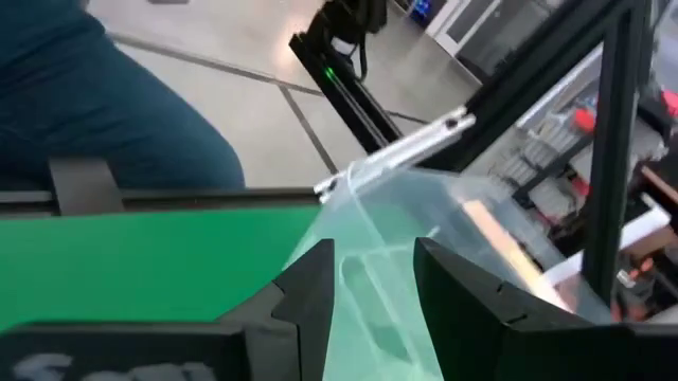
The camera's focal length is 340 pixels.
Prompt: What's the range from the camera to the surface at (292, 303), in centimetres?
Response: 6.5 cm

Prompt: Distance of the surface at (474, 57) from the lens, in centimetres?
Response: 369.8 cm

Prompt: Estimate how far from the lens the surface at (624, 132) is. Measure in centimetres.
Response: 23.0 cm

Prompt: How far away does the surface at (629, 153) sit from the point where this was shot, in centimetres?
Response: 23.1 cm

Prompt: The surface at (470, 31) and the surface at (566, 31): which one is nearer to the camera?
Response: the surface at (566, 31)

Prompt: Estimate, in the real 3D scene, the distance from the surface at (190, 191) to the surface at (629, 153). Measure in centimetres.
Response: 29.3 cm

